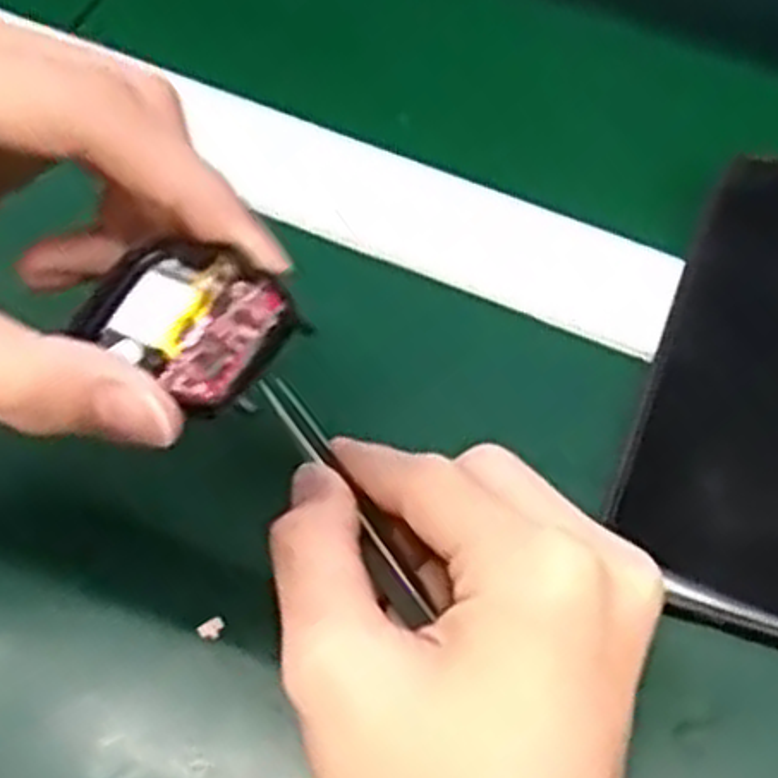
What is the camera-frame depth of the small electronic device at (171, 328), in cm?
25.5
